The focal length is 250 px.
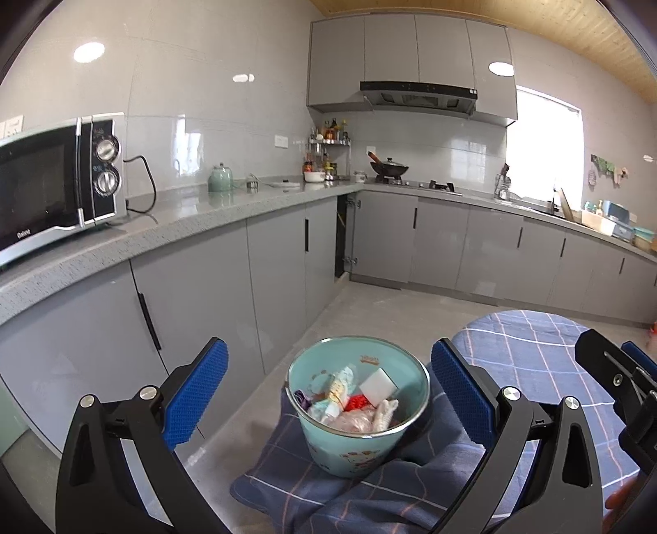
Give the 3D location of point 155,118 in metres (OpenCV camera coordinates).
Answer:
(-0.760, -0.666, 0.766)

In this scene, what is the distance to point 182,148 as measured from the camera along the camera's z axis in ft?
3.165

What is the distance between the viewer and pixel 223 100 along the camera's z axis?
1.093 metres

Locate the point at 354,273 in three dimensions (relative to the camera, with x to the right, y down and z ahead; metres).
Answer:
(0.205, 0.024, 2.034)

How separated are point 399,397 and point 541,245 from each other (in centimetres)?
176.9

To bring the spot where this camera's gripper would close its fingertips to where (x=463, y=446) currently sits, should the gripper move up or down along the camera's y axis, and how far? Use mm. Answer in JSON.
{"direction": "down", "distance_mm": 167}

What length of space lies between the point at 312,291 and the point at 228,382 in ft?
2.222

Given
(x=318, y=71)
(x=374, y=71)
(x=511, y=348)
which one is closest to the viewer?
(x=511, y=348)

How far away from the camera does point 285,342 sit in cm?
113.1

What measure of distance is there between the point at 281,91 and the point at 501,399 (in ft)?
6.725

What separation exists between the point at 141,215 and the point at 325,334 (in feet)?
3.695

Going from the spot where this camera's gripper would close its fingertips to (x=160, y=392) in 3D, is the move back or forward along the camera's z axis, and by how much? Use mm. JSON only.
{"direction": "back", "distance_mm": 68}

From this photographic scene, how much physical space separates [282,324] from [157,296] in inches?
25.98

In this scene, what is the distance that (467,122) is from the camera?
1739 mm

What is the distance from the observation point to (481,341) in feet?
1.336

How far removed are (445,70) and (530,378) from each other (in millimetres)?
2120

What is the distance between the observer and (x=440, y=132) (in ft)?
6.131

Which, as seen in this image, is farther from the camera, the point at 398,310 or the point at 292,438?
the point at 398,310

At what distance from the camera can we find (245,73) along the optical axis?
1.157 meters

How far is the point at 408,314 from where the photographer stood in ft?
5.366

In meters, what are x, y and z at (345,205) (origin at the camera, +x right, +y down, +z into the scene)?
(0.122, -0.490, 1.880)

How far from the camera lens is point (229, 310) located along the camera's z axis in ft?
2.405

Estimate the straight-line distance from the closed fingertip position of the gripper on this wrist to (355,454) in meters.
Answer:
0.296

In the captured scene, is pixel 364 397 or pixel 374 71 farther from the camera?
pixel 374 71

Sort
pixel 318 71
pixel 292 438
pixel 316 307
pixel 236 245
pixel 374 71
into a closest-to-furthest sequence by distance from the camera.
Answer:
pixel 292 438 < pixel 236 245 < pixel 316 307 < pixel 374 71 < pixel 318 71

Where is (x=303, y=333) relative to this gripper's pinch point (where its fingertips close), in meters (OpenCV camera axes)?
(-0.137, 0.301, 1.194)

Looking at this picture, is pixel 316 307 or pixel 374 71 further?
pixel 374 71
